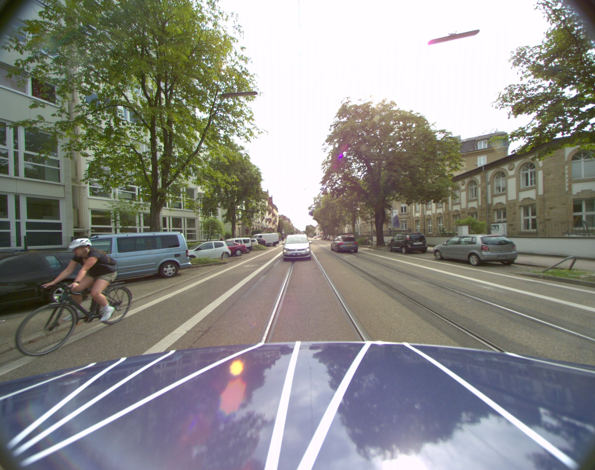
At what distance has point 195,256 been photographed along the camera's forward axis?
14.0 meters

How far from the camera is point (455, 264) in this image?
10968 millimetres

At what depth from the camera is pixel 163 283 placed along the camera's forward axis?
842 cm

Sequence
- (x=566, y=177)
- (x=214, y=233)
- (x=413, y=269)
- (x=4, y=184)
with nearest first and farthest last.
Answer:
(x=413, y=269) → (x=4, y=184) → (x=566, y=177) → (x=214, y=233)

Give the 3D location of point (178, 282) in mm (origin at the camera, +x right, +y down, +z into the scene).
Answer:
(-4772, 1799, 8306)

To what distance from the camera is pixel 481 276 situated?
7.82 metres

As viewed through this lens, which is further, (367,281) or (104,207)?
(104,207)

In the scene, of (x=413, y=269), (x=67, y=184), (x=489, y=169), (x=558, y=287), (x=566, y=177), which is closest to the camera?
(x=558, y=287)

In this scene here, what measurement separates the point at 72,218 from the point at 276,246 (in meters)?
24.5

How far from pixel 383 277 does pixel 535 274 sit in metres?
5.64

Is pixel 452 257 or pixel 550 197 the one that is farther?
pixel 550 197

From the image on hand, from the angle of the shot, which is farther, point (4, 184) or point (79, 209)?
point (79, 209)

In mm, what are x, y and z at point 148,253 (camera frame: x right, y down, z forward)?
(-5949, 645, 8302)

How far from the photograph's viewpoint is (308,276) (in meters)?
8.66

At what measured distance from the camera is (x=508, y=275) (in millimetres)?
7987

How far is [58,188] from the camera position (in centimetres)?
1221

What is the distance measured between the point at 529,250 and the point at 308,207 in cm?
6114

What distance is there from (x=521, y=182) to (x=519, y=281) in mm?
17187

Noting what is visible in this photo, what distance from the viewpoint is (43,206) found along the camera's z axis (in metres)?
13.1

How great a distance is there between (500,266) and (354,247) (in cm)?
836

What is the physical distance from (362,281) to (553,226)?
1877 cm

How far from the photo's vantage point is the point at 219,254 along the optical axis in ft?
49.7

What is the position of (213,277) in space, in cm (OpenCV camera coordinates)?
(-379, 179, 928)
